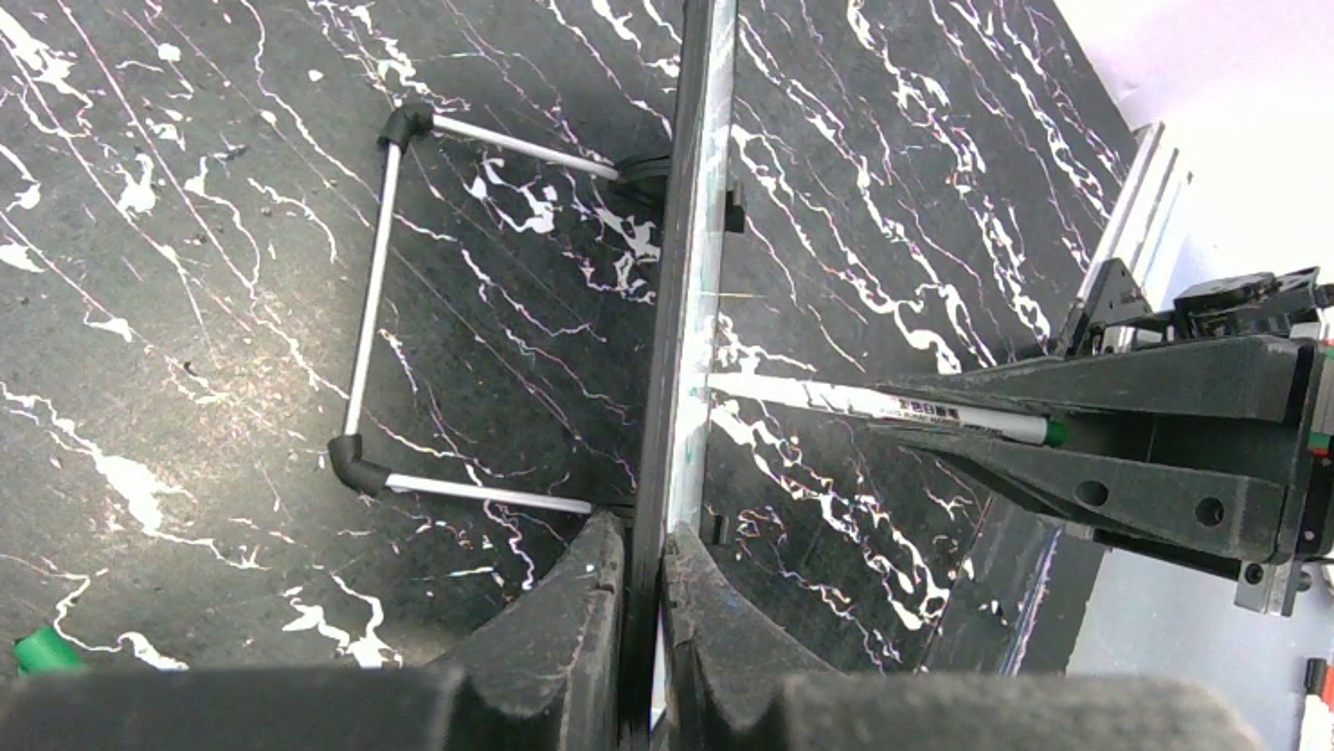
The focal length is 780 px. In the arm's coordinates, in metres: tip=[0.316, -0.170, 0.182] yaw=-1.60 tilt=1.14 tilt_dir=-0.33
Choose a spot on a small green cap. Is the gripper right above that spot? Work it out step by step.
Small green cap: pixel (44, 652)
Spot straight below the gripper: (393, 553)
Gap right in the image ≈ -0.101 m
Gap up in the image ≈ -0.032 m
Image right, in the arm's axes = (cos(yaw), sin(yaw)) = (cos(-1.60), sin(-1.60)) = (-0.029, -1.000)
Image up, in the arm's axes = (-sin(yaw), cos(yaw)) = (1.000, -0.029)
Move = gap right × image right + gap up × image up = -0.101 × (-0.029, -1.000) + (-0.032) × (1.000, -0.029) = (-0.029, 0.102) m
Target = tip + move = (0.316, -0.170) + (-0.029, 0.102) = (0.287, -0.068) m
Distance to move = √((-0.029)² + 0.102²) = 0.106 m
Lined up (within 0.02 m)? 0.106 ≥ 0.02, so no
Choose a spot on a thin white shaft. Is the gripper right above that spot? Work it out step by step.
Thin white shaft: pixel (445, 125)
Spot straight below the gripper: (393, 553)
Gap right in the image ≈ 0.011 m
Gap up in the image ≈ 0.178 m
Image right, in the arm's axes = (cos(yaw), sin(yaw)) = (cos(-1.60), sin(-1.60)) = (-0.029, -1.000)
Image up, in the arm's axes = (-sin(yaw), cos(yaw)) = (1.000, -0.029)
Move = gap right × image right + gap up × image up = 0.011 × (-0.029, -1.000) + 0.178 × (1.000, -0.029) = (0.178, -0.016) m
Target = tip + move = (0.316, -0.170) + (0.178, -0.016) = (0.494, -0.186) m
Distance to move = √(0.178² + (-0.016)²) = 0.179 m
Lined up (within 0.02 m)? 0.179 ≥ 0.02, so no
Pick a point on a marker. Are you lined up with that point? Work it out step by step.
Marker: pixel (802, 395)
Spot straight below the gripper: (393, 553)
Gap right in the image ≈ 0.115 m
Gap up in the image ≈ 0.056 m
Image right, in the arm's axes = (cos(yaw), sin(yaw)) = (cos(-1.60), sin(-1.60)) = (-0.029, -1.000)
Image up, in the arm's axes = (-sin(yaw), cos(yaw)) = (1.000, -0.029)
Move = gap right × image right + gap up × image up = 0.115 × (-0.029, -1.000) + 0.056 × (1.000, -0.029) = (0.053, -0.117) m
Target = tip + move = (0.316, -0.170) + (0.053, -0.117) = (0.369, -0.287) m
Distance to move = √(0.053² + (-0.117)²) = 0.128 m
Lined up (within 0.02 m)? 0.128 ≥ 0.02, so no
